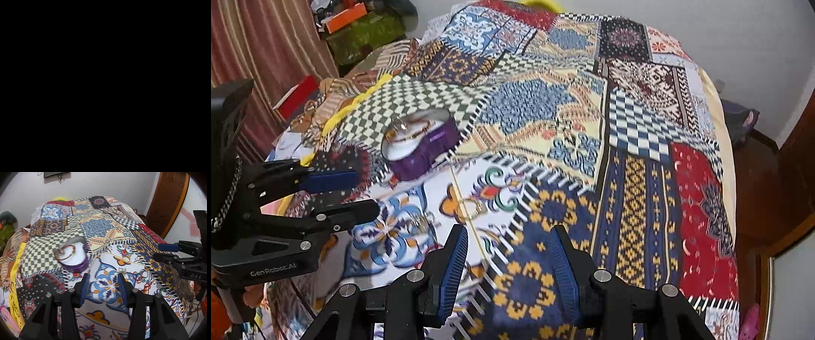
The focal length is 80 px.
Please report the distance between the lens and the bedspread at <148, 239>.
28.0 cm
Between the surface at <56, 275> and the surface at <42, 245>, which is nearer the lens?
the surface at <56, 275>
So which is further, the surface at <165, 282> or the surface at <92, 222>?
the surface at <92, 222>
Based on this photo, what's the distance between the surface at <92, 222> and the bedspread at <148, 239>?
24.5 cm
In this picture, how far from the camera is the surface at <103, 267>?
16.8 cm
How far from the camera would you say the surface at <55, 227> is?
32.6 cm
